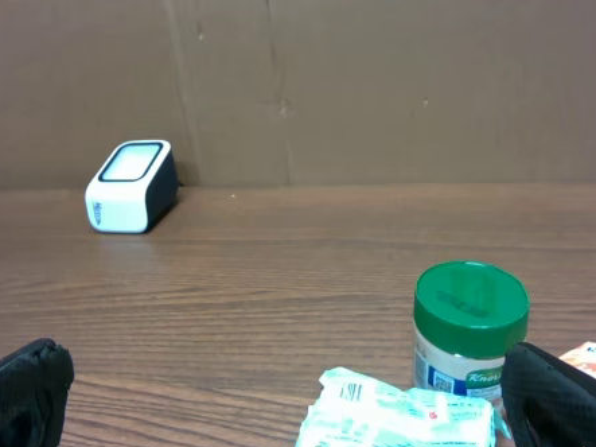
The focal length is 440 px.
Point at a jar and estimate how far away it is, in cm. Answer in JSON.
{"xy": [470, 315], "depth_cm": 24.5}
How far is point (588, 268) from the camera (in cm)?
40.0
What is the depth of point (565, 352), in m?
0.318
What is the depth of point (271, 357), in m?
0.346
